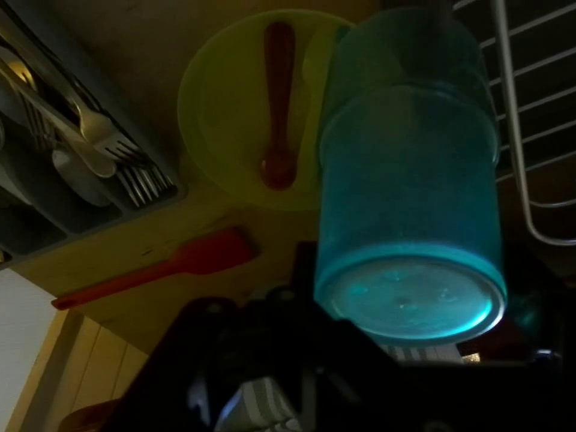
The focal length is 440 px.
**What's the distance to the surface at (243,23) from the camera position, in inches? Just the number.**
12.0

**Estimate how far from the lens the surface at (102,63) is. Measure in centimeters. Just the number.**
34.0

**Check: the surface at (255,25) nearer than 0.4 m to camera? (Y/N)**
Y

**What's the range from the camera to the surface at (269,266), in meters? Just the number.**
0.509

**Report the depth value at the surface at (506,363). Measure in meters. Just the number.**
0.093

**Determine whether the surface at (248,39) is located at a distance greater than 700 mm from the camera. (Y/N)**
N

